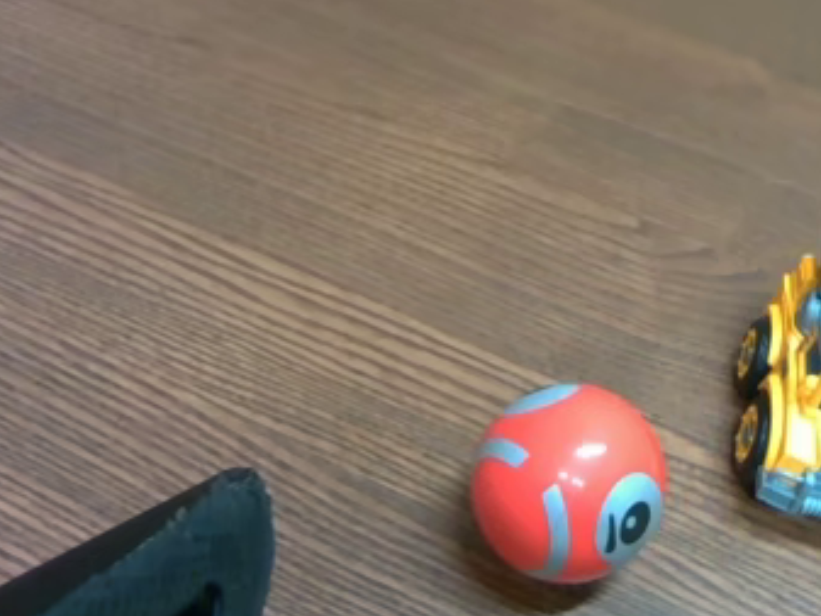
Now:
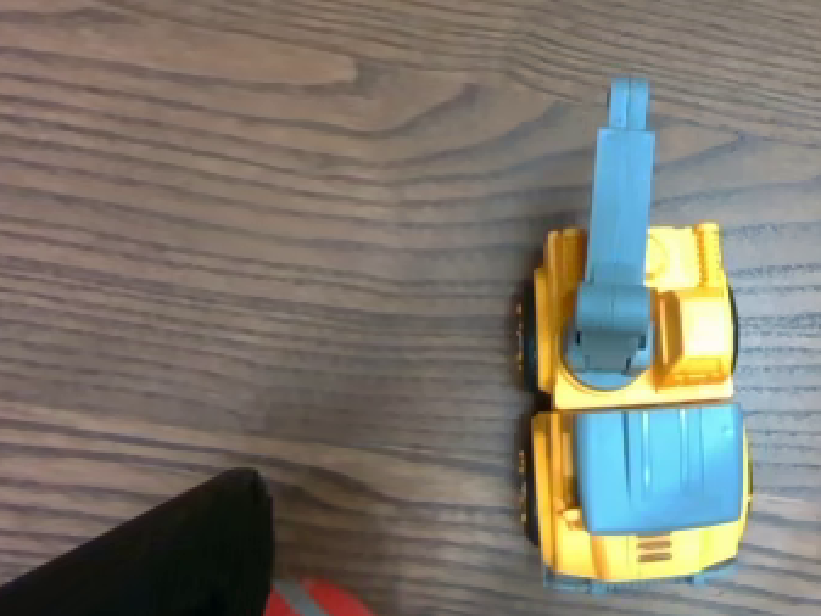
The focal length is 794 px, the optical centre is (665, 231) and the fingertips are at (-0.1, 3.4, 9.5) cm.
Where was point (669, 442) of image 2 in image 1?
out of view
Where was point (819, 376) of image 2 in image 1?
out of view
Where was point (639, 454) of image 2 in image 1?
out of view
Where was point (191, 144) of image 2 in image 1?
[537, 228]
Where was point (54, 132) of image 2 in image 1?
[461, 203]
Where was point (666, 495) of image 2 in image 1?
out of view
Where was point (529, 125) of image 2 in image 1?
[742, 275]
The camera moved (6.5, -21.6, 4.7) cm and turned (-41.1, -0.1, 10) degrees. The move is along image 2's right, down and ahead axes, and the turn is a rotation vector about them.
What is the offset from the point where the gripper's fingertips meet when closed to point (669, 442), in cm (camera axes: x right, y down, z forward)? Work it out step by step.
Match in image 1: out of view, so can't triangulate
Depth by eye ≈ 18.4 cm
Right of the camera = (x - centre x) * depth / focal length = (669 - 665) * 18.4 / 794 = 0.1 cm
Down from the camera = (y - centre y) * depth / focal length = (442 - 231) * 18.4 / 794 = 4.9 cm
Offset = (right, down, depth) - fingertips = (0.1, 4.9, 18.4) - (-0.1, 3.4, 9.5) = (0.2, 1.5, 8.9) cm
If I closed now, would that point be between the fingertips? no
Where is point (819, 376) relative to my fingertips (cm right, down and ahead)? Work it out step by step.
Match in image 1: out of view, so can't triangulate
Depth by eye ≈ 26.6 cm
Right of the camera = (x - centre x) * depth / focal length = (819 - 665) * 26.6 / 794 = 5.2 cm
Down from the camera = (y - centre y) * depth / focal length = (376 - 231) * 26.6 / 794 = 4.9 cm
Offset = (right, down, depth) - fingertips = (5.2, 4.9, 26.6) - (-0.1, 3.4, 9.5) = (5.3, 1.5, 17.1) cm
If I closed now, would that point be between the fingertips? no
